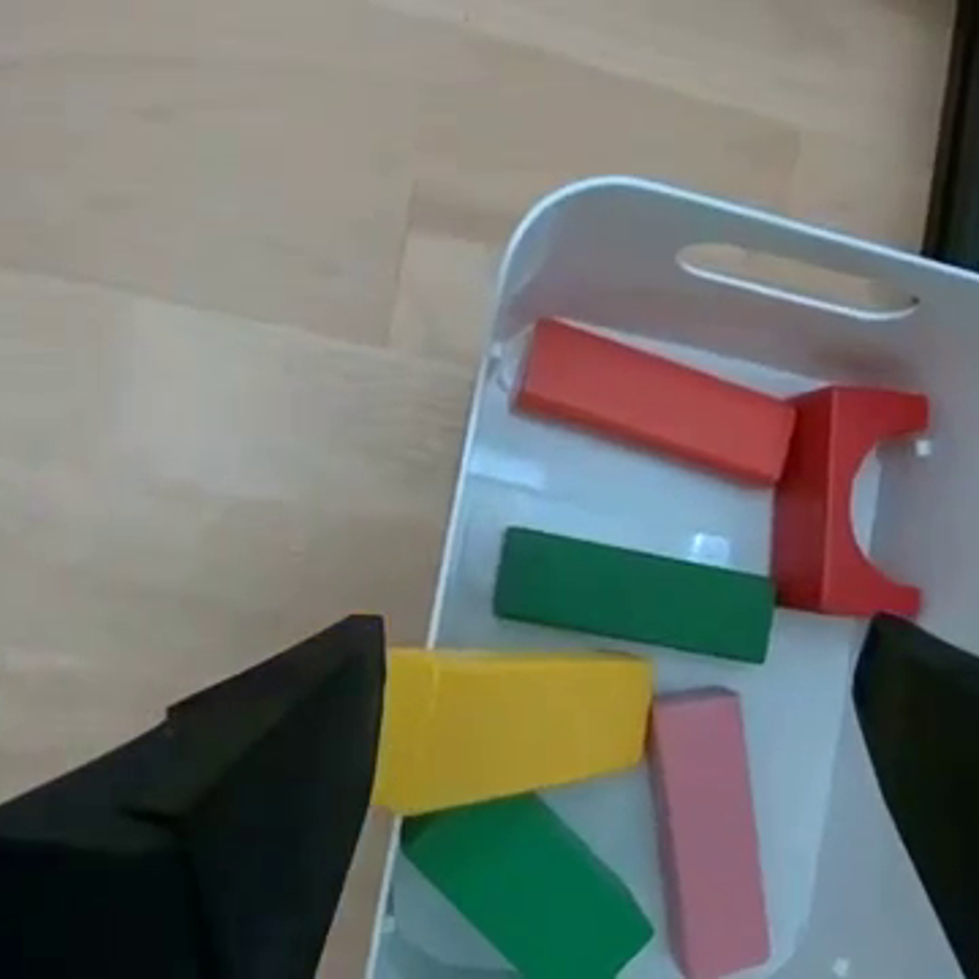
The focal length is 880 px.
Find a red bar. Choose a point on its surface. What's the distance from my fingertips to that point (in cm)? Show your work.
Where the fingertips would meet: pixel (634, 641), depth ≈ 10.9 cm
Red bar: pixel (602, 384), depth ≈ 23.6 cm
Forward = object depth − fingertip depth = 23.6 − 10.9 = 12.7 cm
Right of the fingertips ≈ 0.4 cm
Down from the fingertips ≈ -4.7 cm
Straight-line distance = √(forward² + right² + down²) = √(12.7² + 0.4² + (-4.7)²) = 13.5 cm
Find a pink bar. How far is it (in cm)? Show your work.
Pixel: (697, 751)
Edges: (660, 839), (755, 828)
Size in the image = √((755 − 660)² + (839 − 828)²) = 96 px
True size ≈ 2.7 cm
Depth = focal length × true size ÷ size in the image = 880 × 2.7 ÷ 96 = 24.8 cm
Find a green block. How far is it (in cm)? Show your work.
Pixel: (583, 586)
Edges: (498, 569), (770, 621)
Size in the image = √((770 − 498)² + (621 − 569)²) = 277 px
True size ≈ 7.6 cm
Depth = focal length × true size ÷ size in the image = 880 × 7.6 ÷ 277 = 24.1 cm
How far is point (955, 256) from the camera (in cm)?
26.3
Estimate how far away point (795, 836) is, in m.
0.26
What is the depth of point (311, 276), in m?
0.24
